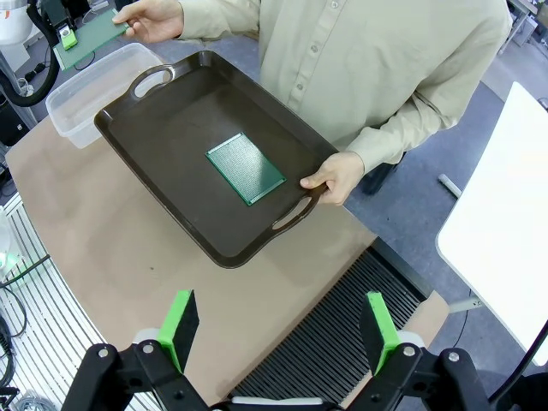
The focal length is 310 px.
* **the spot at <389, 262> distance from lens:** 0.631 meters
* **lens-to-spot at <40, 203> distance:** 0.634 meters
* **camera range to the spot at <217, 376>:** 0.546 meters
